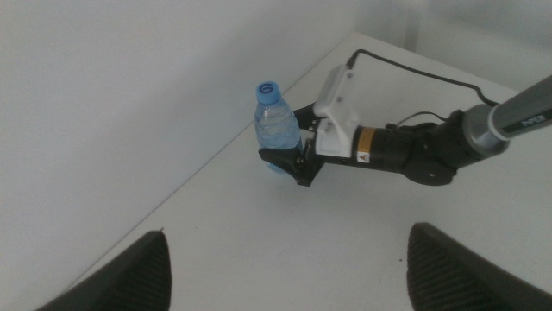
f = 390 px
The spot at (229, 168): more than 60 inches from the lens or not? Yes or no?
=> No.
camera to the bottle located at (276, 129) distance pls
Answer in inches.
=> About 21.5 inches.
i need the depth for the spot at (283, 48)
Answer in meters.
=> About 0.708 meters.
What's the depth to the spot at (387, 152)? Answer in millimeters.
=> About 471 millimeters.
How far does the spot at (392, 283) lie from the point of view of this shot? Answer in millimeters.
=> About 504 millimeters.
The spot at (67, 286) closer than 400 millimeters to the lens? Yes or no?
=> No.
